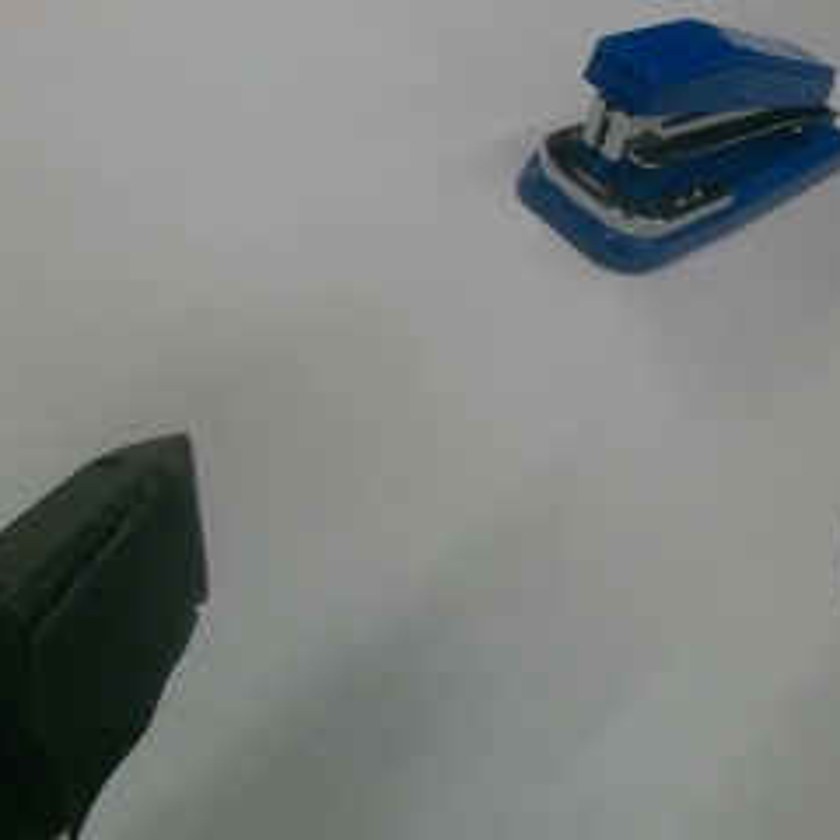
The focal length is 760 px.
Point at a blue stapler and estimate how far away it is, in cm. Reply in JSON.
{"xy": [705, 138], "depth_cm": 24.2}
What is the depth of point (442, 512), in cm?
17.3
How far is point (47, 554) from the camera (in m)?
0.067
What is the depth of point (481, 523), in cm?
17.2
